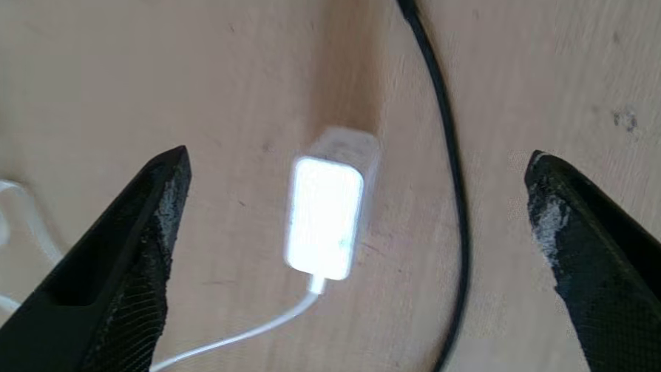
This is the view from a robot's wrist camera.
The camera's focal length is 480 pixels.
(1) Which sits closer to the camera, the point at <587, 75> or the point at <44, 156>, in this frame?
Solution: The point at <587, 75>.
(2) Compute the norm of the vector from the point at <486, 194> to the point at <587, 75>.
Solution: 0.071 m.
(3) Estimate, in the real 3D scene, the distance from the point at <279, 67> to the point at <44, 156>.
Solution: 0.159 m.
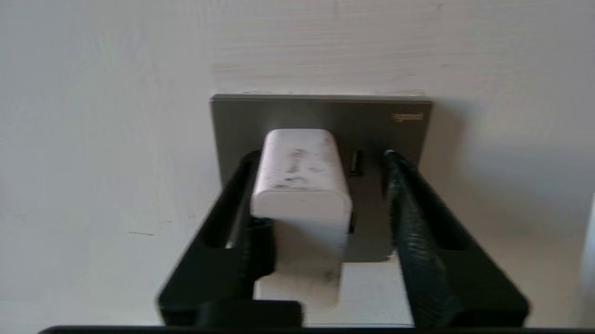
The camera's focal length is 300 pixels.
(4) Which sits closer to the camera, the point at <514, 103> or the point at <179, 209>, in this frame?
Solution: The point at <514, 103>.
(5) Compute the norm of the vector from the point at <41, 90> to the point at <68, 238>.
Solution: 0.090 m.
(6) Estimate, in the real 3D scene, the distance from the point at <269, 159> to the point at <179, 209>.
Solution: 0.080 m.
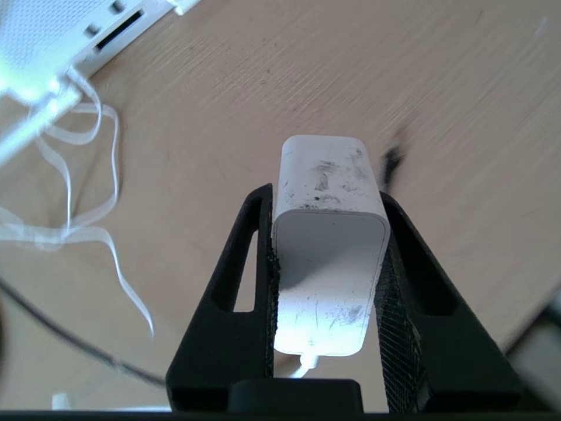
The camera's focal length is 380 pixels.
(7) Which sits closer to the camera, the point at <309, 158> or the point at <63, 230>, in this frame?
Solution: The point at <309, 158>.
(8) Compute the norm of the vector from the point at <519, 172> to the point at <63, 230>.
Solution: 0.428 m.
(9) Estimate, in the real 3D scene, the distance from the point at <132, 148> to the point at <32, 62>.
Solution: 0.115 m.
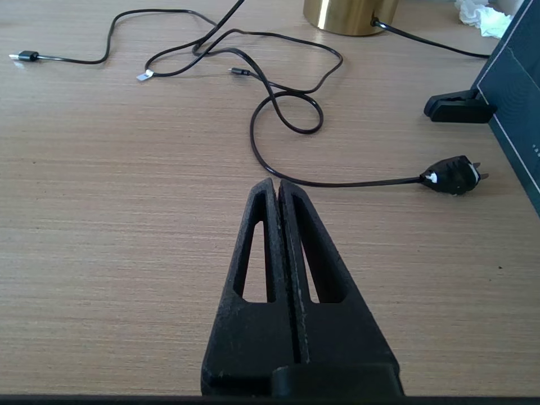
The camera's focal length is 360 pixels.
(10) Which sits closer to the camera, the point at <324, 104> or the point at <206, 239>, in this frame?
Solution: The point at <206, 239>.
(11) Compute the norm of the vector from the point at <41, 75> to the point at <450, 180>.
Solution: 0.424 m.
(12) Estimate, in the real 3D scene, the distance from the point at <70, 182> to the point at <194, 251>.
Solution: 0.128 m.
